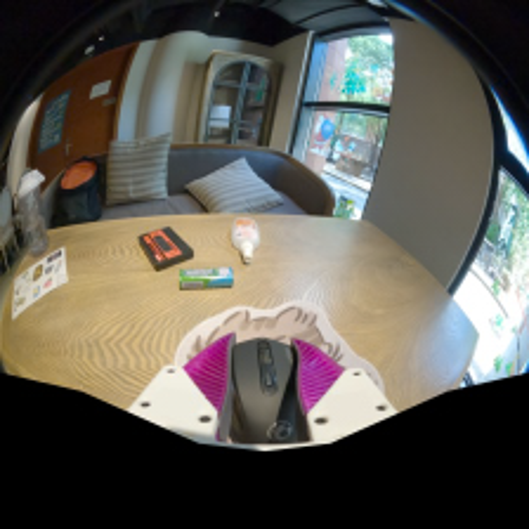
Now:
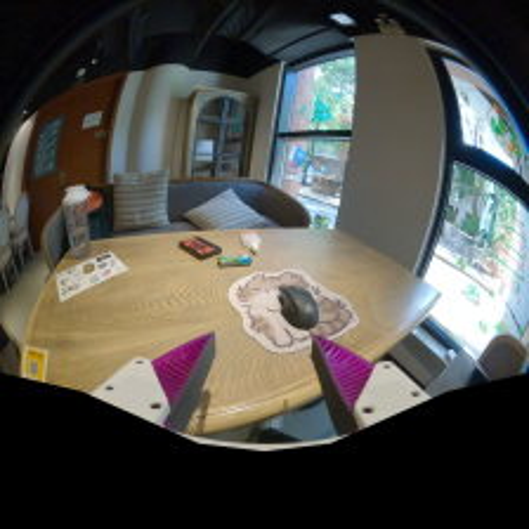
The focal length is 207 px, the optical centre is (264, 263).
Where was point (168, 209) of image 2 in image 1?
[168, 179]
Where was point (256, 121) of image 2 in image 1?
[280, 89]
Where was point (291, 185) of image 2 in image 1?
[315, 159]
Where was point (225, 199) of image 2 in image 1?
[235, 170]
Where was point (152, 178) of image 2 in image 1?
[150, 145]
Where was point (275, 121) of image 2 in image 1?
[300, 90]
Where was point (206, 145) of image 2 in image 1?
[222, 110]
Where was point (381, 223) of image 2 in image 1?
[419, 220]
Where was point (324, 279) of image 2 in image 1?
[350, 325]
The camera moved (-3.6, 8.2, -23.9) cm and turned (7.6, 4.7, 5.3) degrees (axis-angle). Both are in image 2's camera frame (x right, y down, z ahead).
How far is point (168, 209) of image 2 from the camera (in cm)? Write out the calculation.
Match in image 1: (168, 179)
Lens distortion: too large to triangulate
Depth ≈ 137.3 cm
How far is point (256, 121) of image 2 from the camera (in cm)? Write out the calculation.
Match in image 1: (280, 89)
Lens distortion: too large to triangulate
Depth ≈ 214.0 cm
